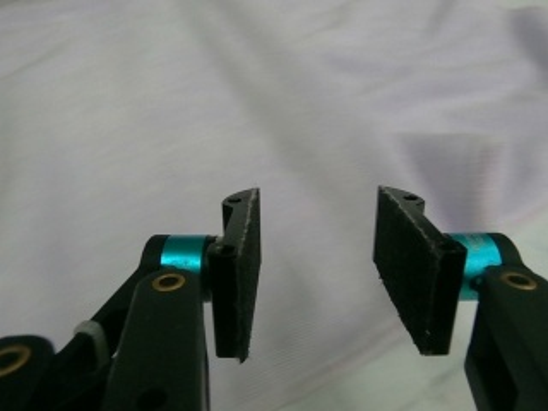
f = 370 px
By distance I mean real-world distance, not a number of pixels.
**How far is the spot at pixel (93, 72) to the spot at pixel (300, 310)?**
20.6 centimeters

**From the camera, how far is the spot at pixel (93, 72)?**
24.6 centimeters

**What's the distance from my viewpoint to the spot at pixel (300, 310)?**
15.5 centimeters

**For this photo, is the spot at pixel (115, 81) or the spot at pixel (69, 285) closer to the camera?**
the spot at pixel (69, 285)

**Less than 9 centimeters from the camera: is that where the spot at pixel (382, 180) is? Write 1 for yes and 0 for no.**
0

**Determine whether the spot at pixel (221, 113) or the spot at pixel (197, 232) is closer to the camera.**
the spot at pixel (197, 232)

